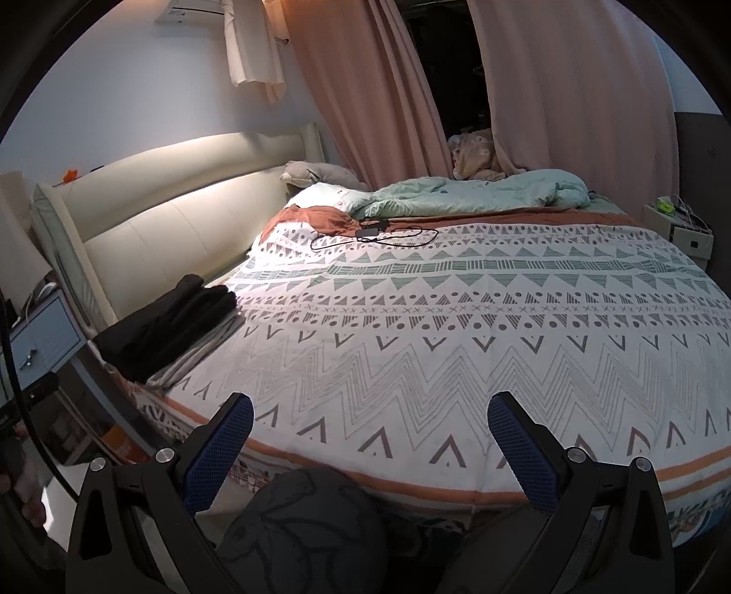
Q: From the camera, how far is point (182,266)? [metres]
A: 0.981 metres
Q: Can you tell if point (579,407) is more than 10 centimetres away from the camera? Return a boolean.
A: true
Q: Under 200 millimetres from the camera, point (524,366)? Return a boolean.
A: false
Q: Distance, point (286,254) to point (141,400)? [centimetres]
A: 71.5 centimetres
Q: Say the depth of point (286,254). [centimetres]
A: 101.2 centimetres
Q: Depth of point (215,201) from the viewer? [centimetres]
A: 112.8 centimetres
